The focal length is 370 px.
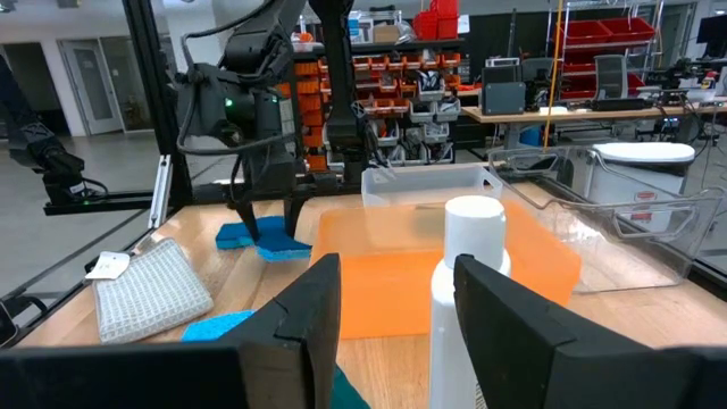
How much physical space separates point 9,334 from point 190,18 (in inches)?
181.79

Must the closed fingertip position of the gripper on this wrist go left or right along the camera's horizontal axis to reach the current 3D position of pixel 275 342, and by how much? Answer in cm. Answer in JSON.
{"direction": "left", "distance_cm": 2.5}

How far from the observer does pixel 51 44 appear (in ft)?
12.959

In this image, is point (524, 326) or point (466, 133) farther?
point (466, 133)

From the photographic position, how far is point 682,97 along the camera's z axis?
2.581 metres

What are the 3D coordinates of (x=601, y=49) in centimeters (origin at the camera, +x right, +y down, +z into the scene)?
(218.0, -146.1, 343.0)

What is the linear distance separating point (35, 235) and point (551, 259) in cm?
356.5

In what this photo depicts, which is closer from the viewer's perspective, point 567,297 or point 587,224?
point 567,297

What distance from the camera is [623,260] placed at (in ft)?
1.430

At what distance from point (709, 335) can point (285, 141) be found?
0.455 metres

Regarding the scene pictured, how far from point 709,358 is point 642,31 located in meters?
4.525

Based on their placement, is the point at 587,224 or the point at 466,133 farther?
the point at 466,133

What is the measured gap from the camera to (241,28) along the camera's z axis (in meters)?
0.442

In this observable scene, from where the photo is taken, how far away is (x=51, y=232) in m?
2.779

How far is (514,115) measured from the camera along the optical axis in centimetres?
235.2

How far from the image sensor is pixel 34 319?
0.396 metres

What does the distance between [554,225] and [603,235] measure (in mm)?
60

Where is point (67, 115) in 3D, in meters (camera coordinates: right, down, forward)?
(-3.402, -1.020, 4.140)

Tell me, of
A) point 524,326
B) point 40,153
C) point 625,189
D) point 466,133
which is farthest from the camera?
point 466,133

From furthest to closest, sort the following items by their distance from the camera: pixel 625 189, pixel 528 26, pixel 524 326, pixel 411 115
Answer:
pixel 528 26
pixel 411 115
pixel 625 189
pixel 524 326

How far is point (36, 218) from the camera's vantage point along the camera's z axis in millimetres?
3058

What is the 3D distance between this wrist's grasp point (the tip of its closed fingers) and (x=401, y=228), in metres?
0.381

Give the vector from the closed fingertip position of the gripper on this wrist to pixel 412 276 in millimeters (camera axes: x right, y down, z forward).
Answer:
(27, 42, 207)

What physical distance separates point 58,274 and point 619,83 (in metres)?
3.822

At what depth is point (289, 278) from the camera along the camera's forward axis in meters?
0.458

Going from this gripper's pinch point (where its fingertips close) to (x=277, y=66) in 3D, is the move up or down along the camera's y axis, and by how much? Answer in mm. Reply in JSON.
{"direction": "up", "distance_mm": 183}

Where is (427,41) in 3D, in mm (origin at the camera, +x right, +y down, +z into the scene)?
(382, -1058, 2378)
